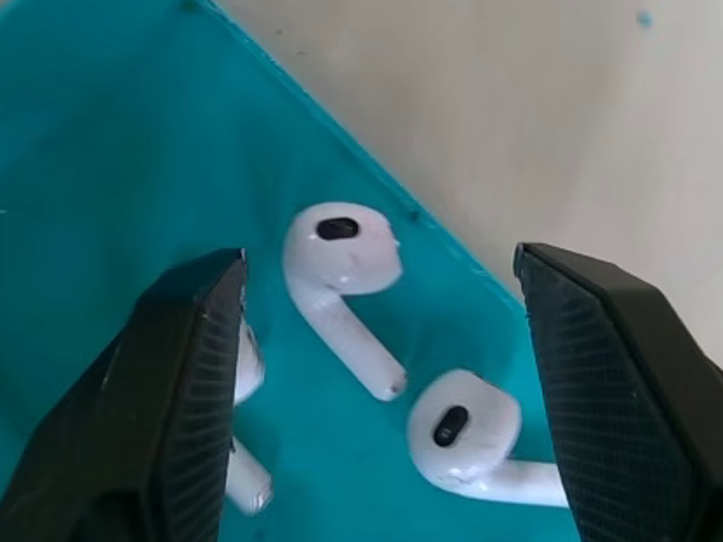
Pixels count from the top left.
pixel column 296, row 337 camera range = 11.2cm
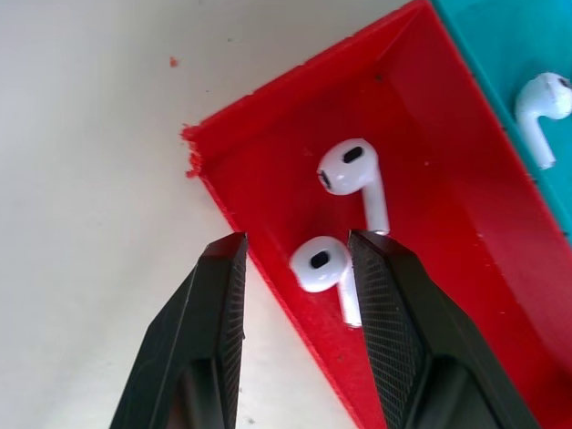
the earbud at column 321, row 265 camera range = 10.7cm
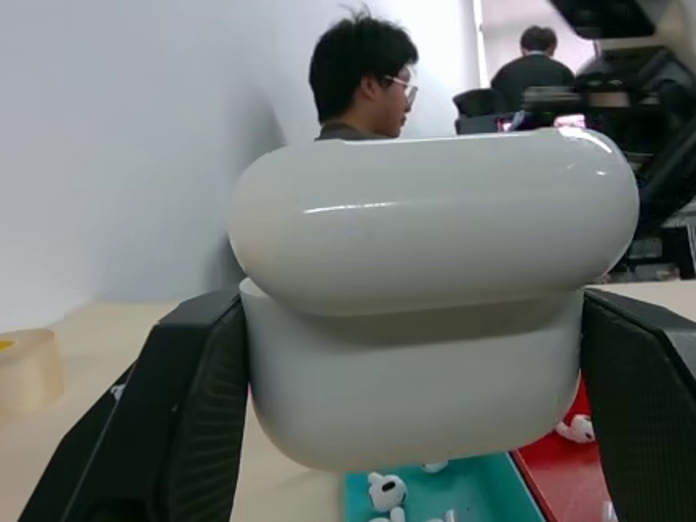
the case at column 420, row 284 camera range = 8.0cm
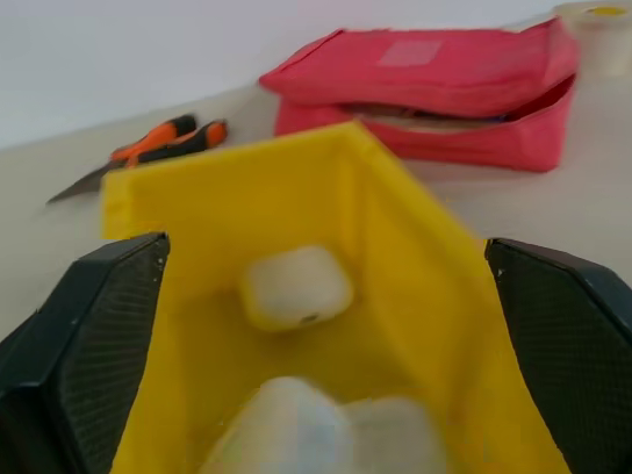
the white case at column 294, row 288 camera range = 21.9cm
